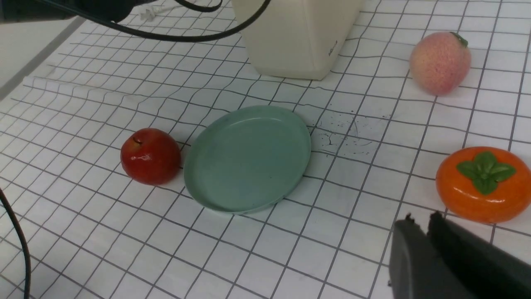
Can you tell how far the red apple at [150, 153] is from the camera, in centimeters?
It's 52.0 cm away.

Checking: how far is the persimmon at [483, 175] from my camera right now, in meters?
It's roughly 0.374 m from the lens.

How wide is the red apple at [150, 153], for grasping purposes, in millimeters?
Looks like 81 mm.

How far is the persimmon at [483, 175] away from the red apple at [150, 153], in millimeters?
About 406 mm apart.

